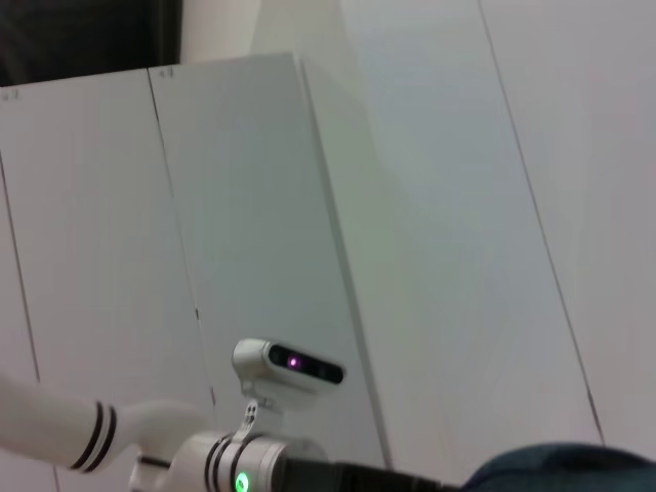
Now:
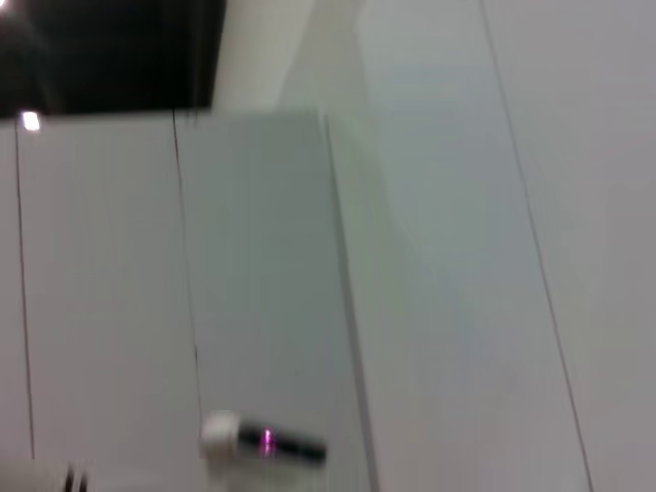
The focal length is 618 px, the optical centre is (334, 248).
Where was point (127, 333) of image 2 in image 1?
[122, 288]
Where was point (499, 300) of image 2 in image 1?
[487, 219]
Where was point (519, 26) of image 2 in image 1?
out of view
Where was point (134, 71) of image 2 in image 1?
[98, 30]
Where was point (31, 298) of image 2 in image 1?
[23, 260]
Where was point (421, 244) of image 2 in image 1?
[408, 175]
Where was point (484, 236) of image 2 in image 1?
[469, 159]
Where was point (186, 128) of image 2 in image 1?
[161, 78]
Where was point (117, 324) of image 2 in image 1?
[111, 279]
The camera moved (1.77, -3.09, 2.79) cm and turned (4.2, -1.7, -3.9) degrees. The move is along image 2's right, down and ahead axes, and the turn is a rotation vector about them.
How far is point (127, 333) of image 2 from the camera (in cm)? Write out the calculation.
In image 1: (122, 288)
Lens distortion: small
Corrected for the turn = (122, 288) rotated by (-4.2, 1.7, 3.9) degrees = (137, 319)
Parallax in y = 319 - 333 = -14 px
Pixels from centre = 319 - 248 = 71 px
Depth = (focal length * move down - pixels from centre * move ahead) / parallax = (618 * (-3.09) - 71 * 2.79) / (-14) = (-1909.62 - 198.09) / (-14) = -2107.71 / (-14) = 150.6 cm
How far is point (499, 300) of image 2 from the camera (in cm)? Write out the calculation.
In image 1: (487, 219)
Lens distortion: small
Corrected for the turn = (487, 219) rotated by (-4.2, 1.7, 3.9) degrees = (507, 275)
Parallax in y = 275 - 300 = -25 px
Pixels from centre = 275 - 248 = 27 px
Depth = (focal length * move down - pixels from centre * move ahead) / parallax = (618 * (-3.09) - 27 * 2.79) / (-25) = (-1909.62 - 75.33) / (-25) = -1984.95 / (-25) = 79.4 cm
